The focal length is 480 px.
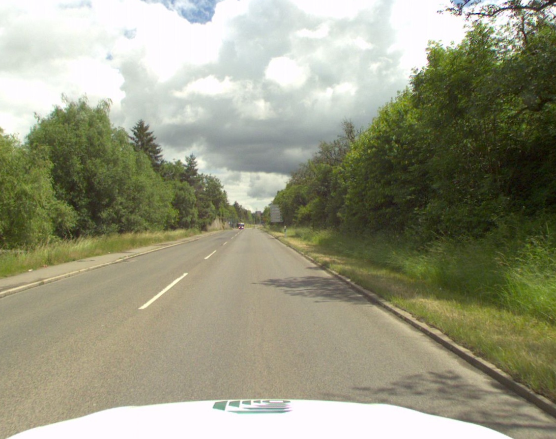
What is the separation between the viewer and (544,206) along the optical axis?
1445 centimetres

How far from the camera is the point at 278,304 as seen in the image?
28.7 feet

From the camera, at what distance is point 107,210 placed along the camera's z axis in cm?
3583

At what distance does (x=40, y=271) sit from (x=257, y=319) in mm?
12697

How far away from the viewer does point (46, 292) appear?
38.7ft

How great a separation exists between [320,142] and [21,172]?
28.3m

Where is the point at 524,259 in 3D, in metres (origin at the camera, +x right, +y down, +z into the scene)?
(5.15, 0.84, 10.47)

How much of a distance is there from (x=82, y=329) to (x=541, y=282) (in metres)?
7.30

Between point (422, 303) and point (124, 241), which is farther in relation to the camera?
point (124, 241)

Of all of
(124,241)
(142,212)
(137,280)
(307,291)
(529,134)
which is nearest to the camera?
(307,291)

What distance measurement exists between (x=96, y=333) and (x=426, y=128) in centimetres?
1470

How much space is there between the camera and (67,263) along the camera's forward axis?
19.7m

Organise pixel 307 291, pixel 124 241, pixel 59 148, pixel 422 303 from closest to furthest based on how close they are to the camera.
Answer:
pixel 422 303, pixel 307 291, pixel 124 241, pixel 59 148

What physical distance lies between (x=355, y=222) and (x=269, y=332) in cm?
2204

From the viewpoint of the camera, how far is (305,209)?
59215 millimetres

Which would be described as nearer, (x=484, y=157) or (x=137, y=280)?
(x=137, y=280)

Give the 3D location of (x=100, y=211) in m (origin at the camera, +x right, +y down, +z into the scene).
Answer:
(-14.09, -0.63, 36.57)

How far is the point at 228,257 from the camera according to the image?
2077 cm

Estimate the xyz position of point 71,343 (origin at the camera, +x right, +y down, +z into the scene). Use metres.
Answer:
(-2.70, 1.59, 6.01)

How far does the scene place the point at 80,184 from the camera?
3524 cm

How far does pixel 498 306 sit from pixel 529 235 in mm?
2917

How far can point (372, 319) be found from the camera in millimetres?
7465
